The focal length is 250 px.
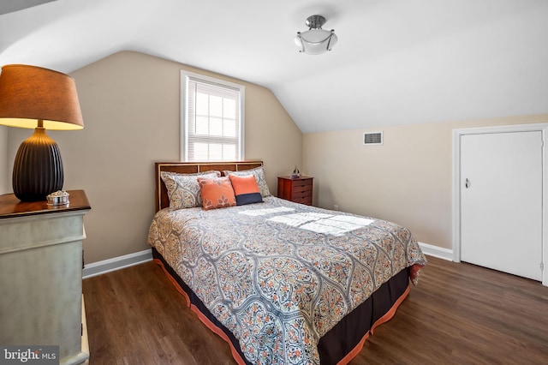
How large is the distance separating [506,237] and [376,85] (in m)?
2.26

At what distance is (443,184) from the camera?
3104 mm

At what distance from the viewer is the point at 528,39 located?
207cm

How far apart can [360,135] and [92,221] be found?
3.71 metres

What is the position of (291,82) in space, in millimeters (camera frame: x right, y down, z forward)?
(268, -1521, 3779)

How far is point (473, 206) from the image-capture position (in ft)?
9.57

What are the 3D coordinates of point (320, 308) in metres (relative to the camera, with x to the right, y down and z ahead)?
(0.24, 0.65, 1.28)

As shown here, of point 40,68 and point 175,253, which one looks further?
point 175,253

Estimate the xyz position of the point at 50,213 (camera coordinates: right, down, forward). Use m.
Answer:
(-1.02, 0.14, 1.13)

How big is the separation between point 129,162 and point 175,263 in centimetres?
136

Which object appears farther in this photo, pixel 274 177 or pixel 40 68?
pixel 274 177

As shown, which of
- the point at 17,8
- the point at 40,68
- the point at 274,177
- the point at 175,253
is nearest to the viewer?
the point at 17,8

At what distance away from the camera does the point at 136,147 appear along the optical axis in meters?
2.87

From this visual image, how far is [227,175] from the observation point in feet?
11.2

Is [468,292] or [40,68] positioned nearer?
[40,68]

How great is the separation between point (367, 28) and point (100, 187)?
3070 mm

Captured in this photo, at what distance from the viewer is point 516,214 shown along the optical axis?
2645 millimetres

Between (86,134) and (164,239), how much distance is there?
4.41 feet

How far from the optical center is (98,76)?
259cm

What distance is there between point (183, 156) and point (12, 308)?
2.33 metres

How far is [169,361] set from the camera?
5.01 feet

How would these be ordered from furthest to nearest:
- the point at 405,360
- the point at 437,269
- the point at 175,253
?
1. the point at 437,269
2. the point at 175,253
3. the point at 405,360

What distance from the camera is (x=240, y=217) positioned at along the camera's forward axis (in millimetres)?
2453
